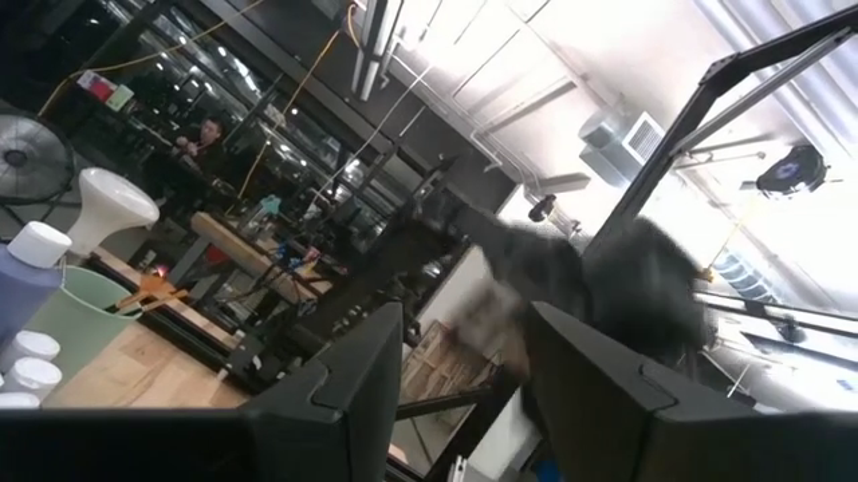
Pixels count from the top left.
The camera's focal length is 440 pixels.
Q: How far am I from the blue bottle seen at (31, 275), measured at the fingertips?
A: Roughly 33.0 centimeters.
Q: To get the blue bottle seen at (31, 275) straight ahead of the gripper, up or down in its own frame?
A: Down.
